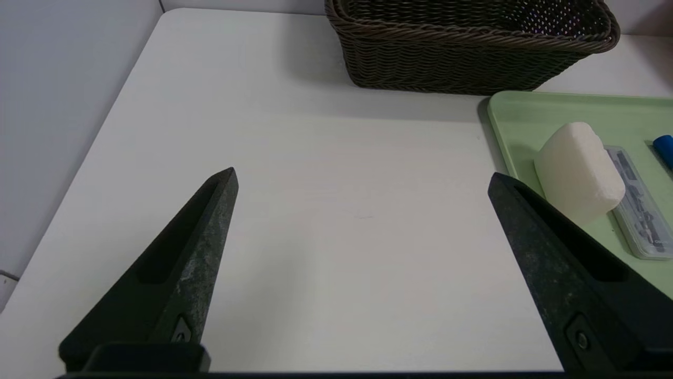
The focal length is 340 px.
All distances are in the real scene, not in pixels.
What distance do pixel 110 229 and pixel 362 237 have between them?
8.64 inches

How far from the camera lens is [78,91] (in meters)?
0.326

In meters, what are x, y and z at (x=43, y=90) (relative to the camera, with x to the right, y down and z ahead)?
(-0.248, -0.086, 0.284)

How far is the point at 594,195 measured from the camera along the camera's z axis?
275mm

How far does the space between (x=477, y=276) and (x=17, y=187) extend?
37.8cm

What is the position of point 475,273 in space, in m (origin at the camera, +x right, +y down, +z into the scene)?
(0.118, 0.070, 0.288)

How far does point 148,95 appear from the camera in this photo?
38.6 centimetres

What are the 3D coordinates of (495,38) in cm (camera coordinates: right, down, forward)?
(14.8, -14.2, 31.3)

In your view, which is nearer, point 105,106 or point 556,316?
point 556,316

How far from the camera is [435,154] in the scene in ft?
1.180

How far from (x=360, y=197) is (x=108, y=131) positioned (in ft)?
0.896

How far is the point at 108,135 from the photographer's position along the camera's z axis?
1.146 ft

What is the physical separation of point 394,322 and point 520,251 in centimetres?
17.9

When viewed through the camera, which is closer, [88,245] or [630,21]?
[88,245]

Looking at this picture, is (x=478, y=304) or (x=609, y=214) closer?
(x=478, y=304)

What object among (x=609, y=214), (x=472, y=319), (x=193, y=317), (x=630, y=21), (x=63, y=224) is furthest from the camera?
(x=630, y=21)

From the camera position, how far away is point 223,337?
249mm

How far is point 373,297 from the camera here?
27.2cm

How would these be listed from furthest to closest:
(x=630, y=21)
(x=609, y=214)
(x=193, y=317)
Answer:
(x=630, y=21)
(x=609, y=214)
(x=193, y=317)

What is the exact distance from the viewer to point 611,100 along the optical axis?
1.358 feet

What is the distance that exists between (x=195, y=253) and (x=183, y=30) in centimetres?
47.7

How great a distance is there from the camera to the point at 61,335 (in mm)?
244

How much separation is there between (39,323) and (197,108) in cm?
23.9
